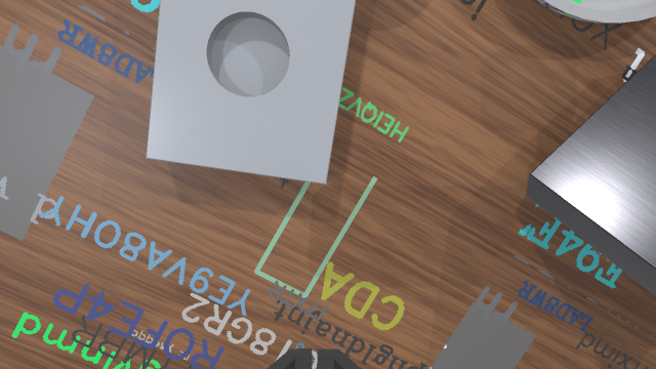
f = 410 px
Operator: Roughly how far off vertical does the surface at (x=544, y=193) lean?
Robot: 0°
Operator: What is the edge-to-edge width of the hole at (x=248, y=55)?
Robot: 0.03 m
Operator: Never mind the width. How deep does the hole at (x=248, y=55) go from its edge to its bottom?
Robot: 0.01 m
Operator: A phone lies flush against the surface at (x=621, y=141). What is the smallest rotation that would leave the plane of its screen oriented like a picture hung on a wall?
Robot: 50°
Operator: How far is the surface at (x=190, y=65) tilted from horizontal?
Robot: 0°
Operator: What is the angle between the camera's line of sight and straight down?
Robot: 11°
